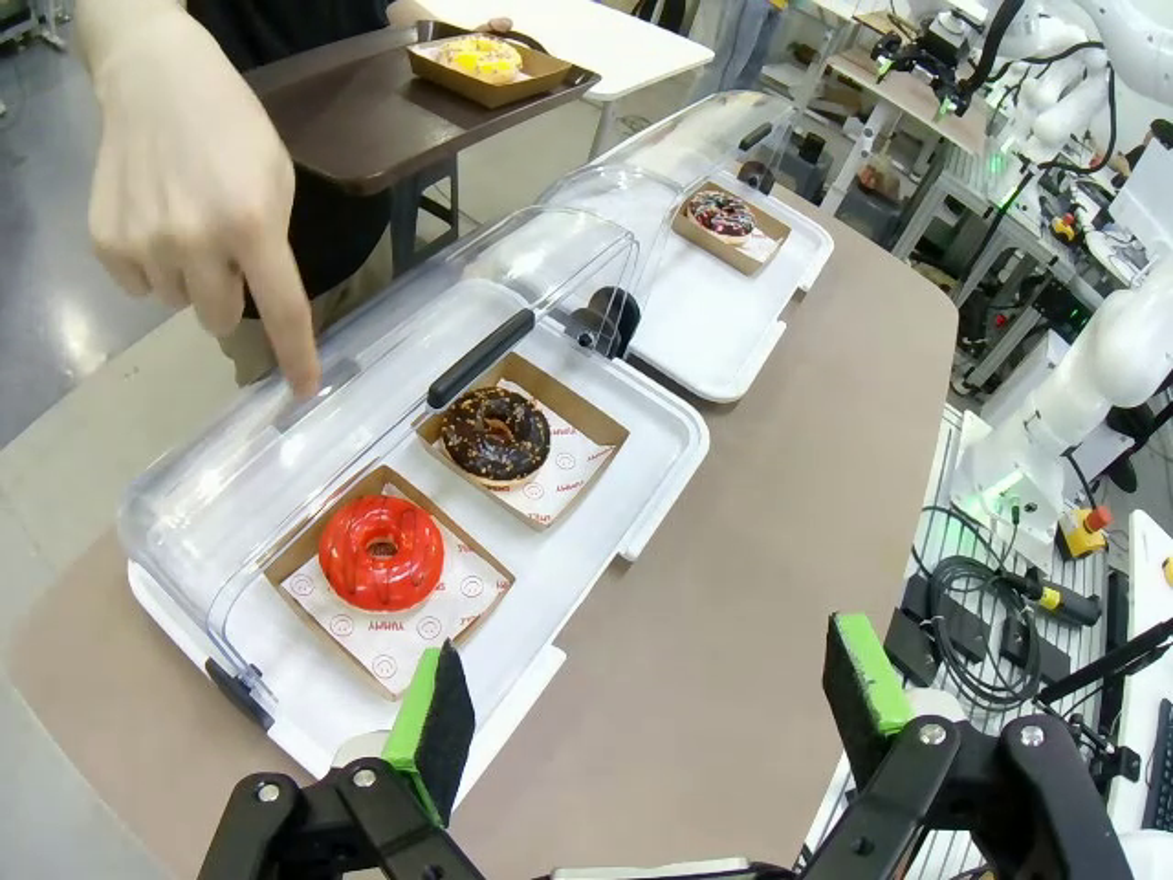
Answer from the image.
Input: Tapping the white paper liner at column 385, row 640 on its left edge sends it which way, toward the centre or away from the centre of the image?
Output: toward the centre
Input: Counting pixel columns from the left edge, does the white paper liner come after the middle column?
Output: no
Input: Suppose a haze effect is added that grows stronger toward the bottom of the picture; which of the white paper liner or the chocolate donut at column 495, row 431 looks hazier?
Output: the white paper liner
Input: Treated as a south-up map, would the chocolate donut at column 495, row 431 lie to the north of the white paper liner?
Output: no
